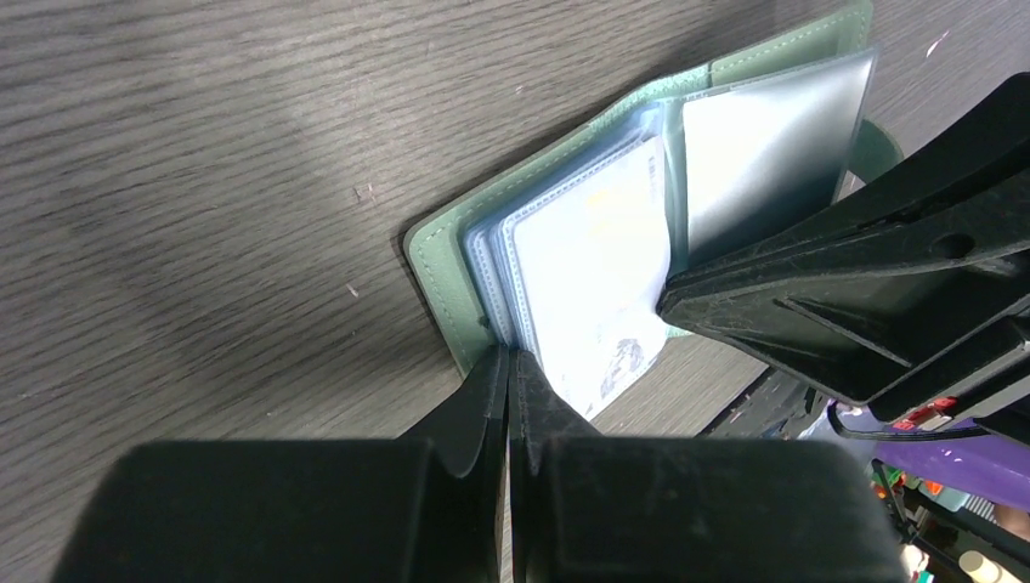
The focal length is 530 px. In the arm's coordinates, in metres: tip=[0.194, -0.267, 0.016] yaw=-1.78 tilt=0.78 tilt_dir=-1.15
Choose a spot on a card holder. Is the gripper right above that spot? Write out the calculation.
Card holder: pixel (831, 37)
Going straight down, the gripper lands at: (491, 348)
Gap right in the picture ~ 0.118 m
Gap up in the picture ~ 0.083 m
Picture right, in the arm's axes = (cos(yaw), sin(yaw)) = (cos(-1.78), sin(-1.78)) = (-0.208, -0.978)
Picture up, in the arm's axes = (-sin(yaw), cos(yaw)) = (0.978, -0.208)
Move = gap right * picture right + gap up * picture up = 0.118 * (-0.208, -0.978) + 0.083 * (0.978, -0.208) = (0.057, -0.133) m
Target = tip + move = (0.194, -0.267) + (0.057, -0.133) = (0.251, -0.400) m
Length of the move = sqrt(0.057**2 + (-0.133)**2) = 0.145 m
Lined up (within 0.02 m)? 0.145 >= 0.02, so no
